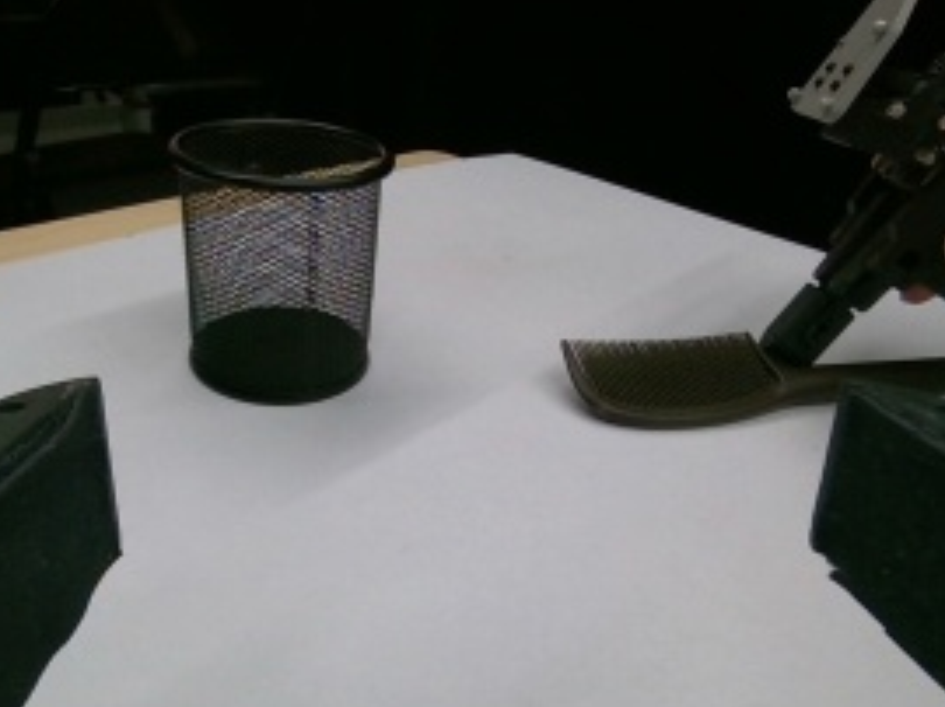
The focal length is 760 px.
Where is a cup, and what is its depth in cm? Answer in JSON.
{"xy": [274, 288], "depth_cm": 29.8}
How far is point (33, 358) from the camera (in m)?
0.340
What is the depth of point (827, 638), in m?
0.246
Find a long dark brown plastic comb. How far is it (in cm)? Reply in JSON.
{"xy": [698, 383], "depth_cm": 36.0}
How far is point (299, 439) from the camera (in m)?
0.310
